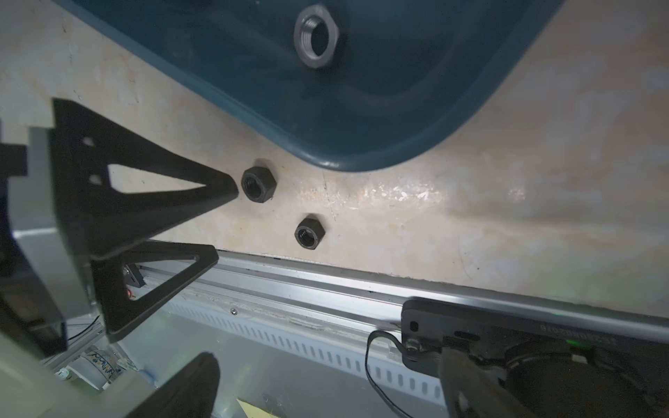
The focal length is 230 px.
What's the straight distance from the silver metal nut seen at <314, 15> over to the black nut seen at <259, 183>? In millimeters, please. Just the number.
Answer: 104
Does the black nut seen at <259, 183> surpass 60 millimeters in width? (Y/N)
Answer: N
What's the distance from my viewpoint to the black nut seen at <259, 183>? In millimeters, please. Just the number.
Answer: 178
